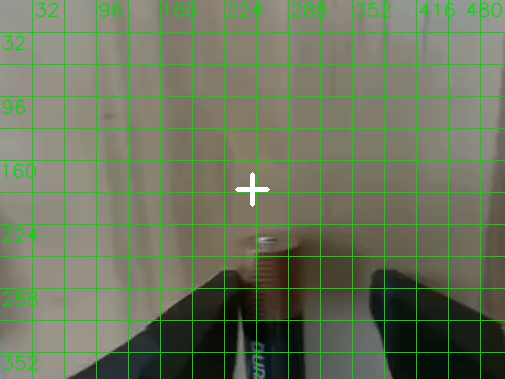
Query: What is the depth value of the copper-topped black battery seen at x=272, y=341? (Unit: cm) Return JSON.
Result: {"result_cm": 9}
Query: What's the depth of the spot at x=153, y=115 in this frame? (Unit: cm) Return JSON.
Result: {"result_cm": 10}
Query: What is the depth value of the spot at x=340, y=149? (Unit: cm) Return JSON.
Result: {"result_cm": 10}
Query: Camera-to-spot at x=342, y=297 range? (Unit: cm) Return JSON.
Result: {"result_cm": 10}
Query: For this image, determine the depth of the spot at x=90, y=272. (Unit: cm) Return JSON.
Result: {"result_cm": 11}
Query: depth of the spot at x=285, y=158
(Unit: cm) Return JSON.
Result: {"result_cm": 10}
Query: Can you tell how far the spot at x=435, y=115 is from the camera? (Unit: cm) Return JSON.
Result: {"result_cm": 9}
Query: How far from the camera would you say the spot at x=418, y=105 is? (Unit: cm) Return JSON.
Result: {"result_cm": 9}
